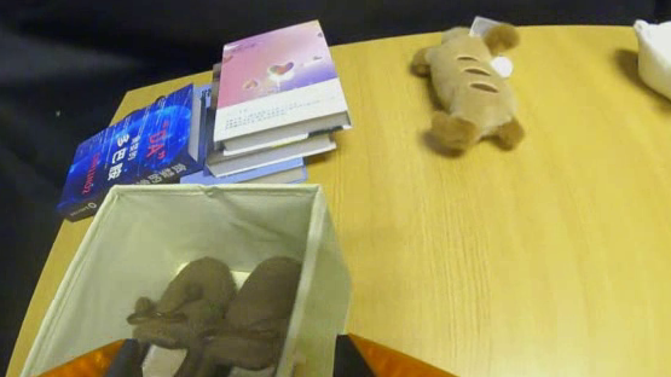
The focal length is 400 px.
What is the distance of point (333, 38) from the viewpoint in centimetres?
71.0

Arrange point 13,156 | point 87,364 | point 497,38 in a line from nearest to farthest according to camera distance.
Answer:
point 87,364 → point 497,38 → point 13,156

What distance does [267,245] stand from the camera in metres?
0.34

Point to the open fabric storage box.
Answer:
[180, 247]

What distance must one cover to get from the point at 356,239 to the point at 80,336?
0.982 feet

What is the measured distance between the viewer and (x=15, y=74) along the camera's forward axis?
662 mm

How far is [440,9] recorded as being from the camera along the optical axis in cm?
66.3

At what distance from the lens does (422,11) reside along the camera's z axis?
2.186 ft

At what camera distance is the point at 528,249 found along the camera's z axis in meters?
0.38

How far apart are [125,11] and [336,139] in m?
0.51

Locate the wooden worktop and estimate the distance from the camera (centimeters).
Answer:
[543, 247], 37.7 centimeters

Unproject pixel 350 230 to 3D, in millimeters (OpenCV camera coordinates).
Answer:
(18, 53, 446)

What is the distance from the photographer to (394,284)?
1.284 feet

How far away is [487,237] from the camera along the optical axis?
15.83 inches

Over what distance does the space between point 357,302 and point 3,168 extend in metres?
0.89

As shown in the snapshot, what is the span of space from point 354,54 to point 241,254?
0.48m

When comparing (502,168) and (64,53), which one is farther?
(64,53)

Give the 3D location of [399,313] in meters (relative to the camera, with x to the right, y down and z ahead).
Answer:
(0.068, 0.138, 0.370)

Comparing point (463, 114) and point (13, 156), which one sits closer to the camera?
point (463, 114)
